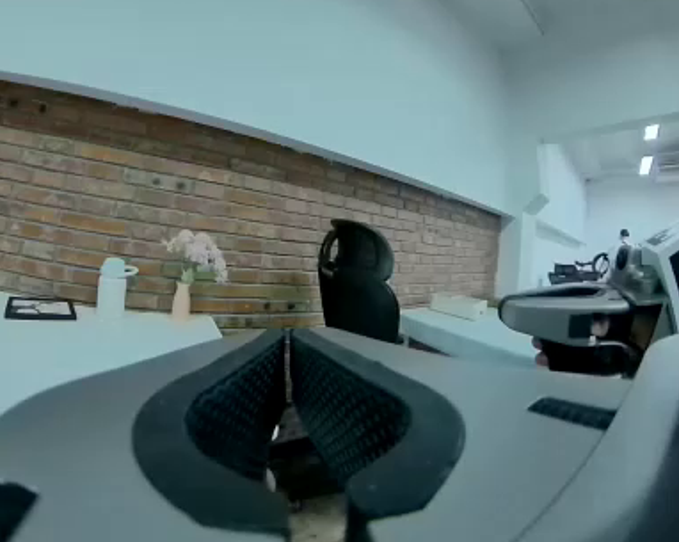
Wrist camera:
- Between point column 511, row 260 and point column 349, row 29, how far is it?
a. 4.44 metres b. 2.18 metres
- b
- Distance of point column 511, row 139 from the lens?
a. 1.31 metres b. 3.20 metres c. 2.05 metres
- c
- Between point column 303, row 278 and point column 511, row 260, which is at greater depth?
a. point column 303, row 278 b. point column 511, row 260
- b
